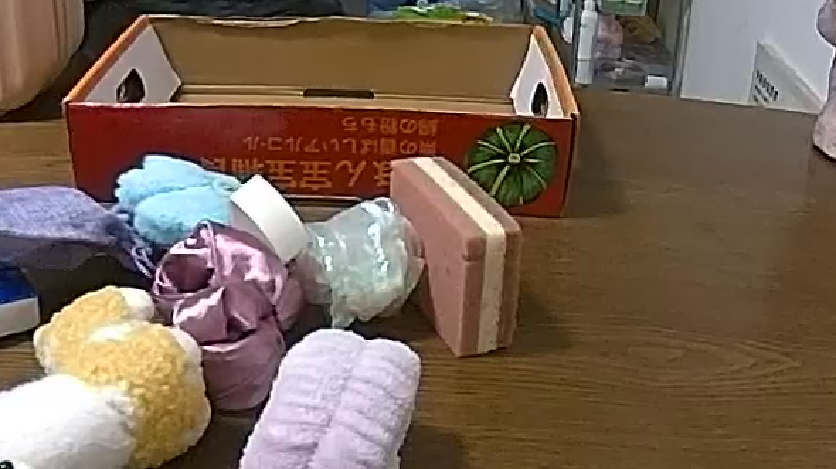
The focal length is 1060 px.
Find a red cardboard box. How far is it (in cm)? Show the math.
Position in the image: (311, 108)
Edges: (64, 102), (577, 122)
Size in the image = sqrt((577 - 64)**2 + (122 - 102)**2) = 513 px
True size ~ 33.6 cm
Distance from the camera = focal length * true size / size in the image = 1060 * 33.6 / 513 = 69.4 cm
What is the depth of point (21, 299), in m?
0.55
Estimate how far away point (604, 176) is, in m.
0.74
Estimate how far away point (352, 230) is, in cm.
54.1
